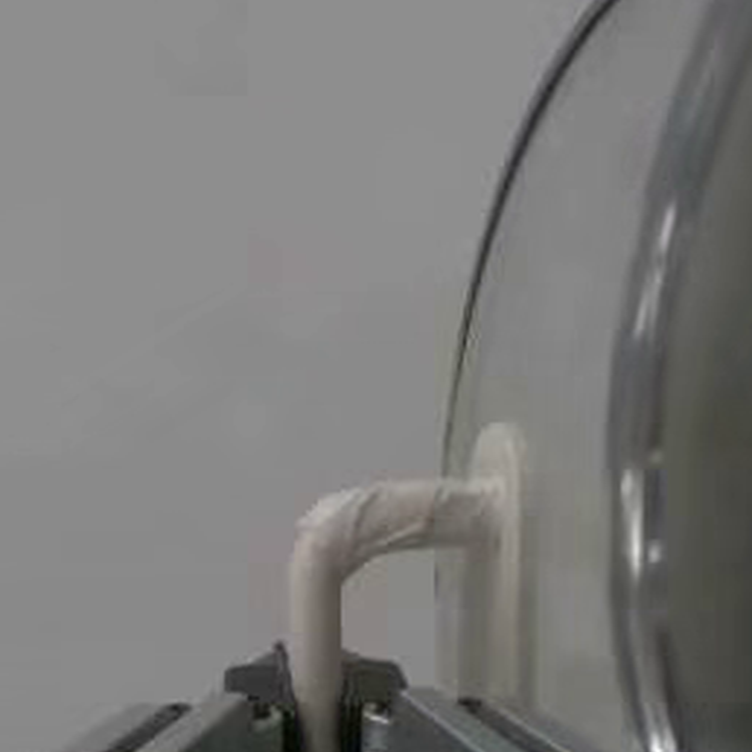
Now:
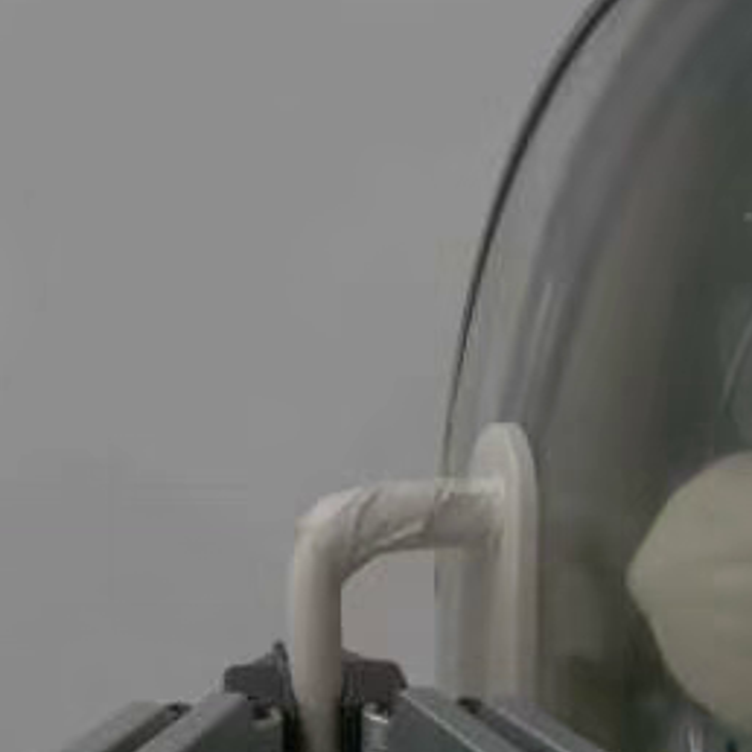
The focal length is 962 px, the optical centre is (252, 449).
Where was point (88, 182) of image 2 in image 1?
[183, 71]
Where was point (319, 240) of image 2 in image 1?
[412, 132]
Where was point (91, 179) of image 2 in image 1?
[186, 69]
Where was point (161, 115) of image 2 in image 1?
[256, 4]
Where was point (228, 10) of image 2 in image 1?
out of view
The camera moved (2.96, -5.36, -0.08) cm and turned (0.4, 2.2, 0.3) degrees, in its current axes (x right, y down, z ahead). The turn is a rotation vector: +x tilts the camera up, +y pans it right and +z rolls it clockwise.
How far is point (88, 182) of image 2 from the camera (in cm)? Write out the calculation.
Same point in image 1: (183, 71)
Lens distortion: small
With the camera's turn undone = (183, 71) rotated by (-0.4, -2.2, -0.3) degrees = (144, 78)
Parallax in y = 78 - 182 = -104 px
Pixels from centre = 78 - 449 = -371 px
Depth = (focal length * move down - pixels from centre * move ahead) / parallax = (962 * (-5.36) - (-371) * (-0.08)) / (-104) = (-5156.32 - 29.68) / (-104) = -5186 / (-104) = 49.9 cm
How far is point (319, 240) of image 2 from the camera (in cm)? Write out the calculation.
Same point in image 1: (412, 132)
Lens distortion: small
With the camera's turn undone = (412, 132) rotated by (-0.4, -2.2, -0.3) degrees = (372, 140)
Parallax in y = 140 - 240 = -100 px
Pixels from centre = 140 - 449 = -309 px
Depth = (focal length * move down - pixels from centre * move ahead) / parallax = (962 * (-5.36) - (-309) * (-0.08)) / (-100) = (-5156.32 - 24.72) / (-100) = -5181.04 / (-100) = 51.8 cm
